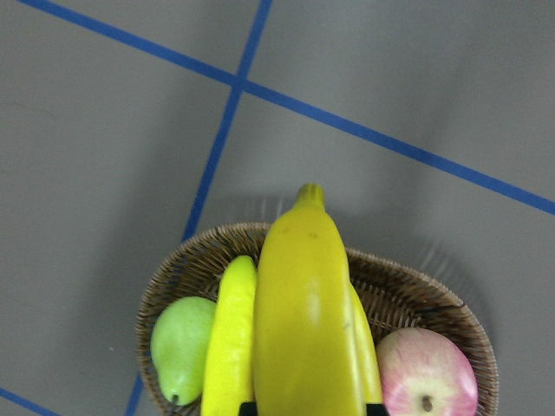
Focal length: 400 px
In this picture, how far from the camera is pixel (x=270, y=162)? 36.6 cm
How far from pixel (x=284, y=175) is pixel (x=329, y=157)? 4.5 cm
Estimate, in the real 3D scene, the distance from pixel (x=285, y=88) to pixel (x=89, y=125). 18.9 cm
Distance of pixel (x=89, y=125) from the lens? 38.0 cm
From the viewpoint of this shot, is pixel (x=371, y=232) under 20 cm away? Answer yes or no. No
